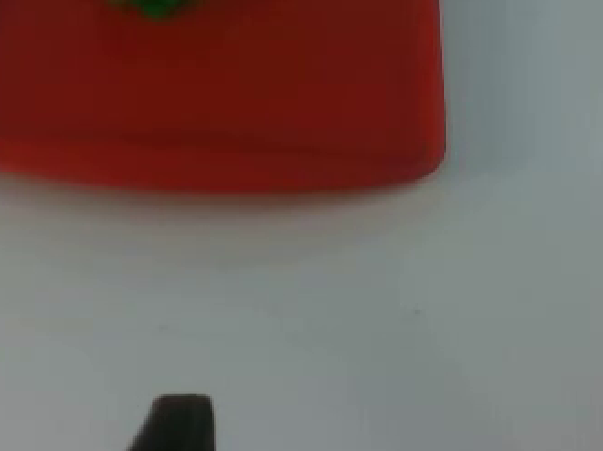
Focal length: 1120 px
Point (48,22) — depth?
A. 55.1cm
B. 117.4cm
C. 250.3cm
A.
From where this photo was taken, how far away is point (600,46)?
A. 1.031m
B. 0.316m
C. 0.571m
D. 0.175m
C.
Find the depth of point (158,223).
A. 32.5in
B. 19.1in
B.
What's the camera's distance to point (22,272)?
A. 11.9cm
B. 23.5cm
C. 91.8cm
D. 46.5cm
D.
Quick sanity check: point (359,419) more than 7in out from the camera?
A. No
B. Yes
B.
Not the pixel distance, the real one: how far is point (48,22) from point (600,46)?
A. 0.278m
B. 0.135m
A.
